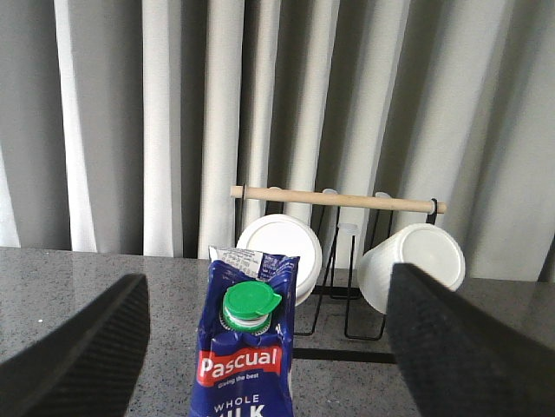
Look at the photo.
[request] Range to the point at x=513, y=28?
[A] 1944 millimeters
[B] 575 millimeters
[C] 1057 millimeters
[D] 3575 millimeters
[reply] [B]
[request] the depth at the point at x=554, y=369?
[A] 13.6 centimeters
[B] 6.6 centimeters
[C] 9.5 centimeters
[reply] [B]
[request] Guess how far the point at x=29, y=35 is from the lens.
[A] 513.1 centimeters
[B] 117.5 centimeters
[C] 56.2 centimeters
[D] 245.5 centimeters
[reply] [C]
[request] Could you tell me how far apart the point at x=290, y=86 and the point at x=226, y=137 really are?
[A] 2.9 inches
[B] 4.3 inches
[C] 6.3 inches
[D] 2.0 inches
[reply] [B]
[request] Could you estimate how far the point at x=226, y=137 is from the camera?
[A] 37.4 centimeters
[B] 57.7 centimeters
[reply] [B]
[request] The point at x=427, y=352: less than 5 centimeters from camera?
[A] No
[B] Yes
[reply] [A]
